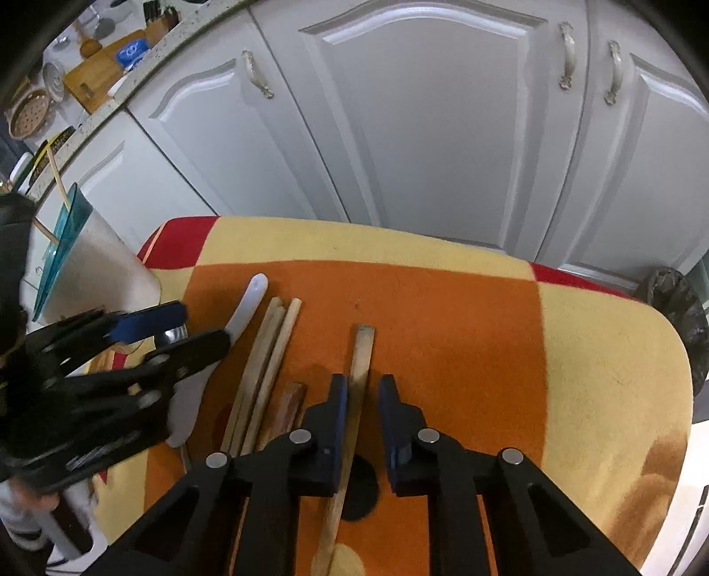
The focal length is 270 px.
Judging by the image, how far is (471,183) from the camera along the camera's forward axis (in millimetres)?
411

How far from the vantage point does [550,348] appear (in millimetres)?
112

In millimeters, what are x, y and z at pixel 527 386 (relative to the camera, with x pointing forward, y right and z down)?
(109, 81, 34)

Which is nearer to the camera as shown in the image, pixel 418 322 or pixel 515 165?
pixel 418 322

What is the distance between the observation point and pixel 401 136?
37.1cm

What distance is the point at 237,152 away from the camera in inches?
19.09

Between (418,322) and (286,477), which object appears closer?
(286,477)

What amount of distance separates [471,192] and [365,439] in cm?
46.7

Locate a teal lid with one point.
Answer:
(62, 239)

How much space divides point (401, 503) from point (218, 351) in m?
0.124

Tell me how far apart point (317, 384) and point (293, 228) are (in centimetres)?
11.9

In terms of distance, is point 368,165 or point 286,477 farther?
point 368,165

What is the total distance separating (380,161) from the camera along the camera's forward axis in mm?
436

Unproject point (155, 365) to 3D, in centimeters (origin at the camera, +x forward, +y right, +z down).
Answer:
(9.5, -8.9, 2.2)

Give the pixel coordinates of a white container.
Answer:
(101,266)

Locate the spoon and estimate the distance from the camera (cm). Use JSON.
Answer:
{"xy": [252, 297], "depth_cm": 16.5}

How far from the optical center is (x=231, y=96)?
0.338 metres

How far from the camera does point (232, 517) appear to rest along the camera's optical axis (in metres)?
0.055

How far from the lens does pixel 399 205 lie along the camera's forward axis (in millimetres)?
531

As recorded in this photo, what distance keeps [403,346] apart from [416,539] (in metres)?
0.098
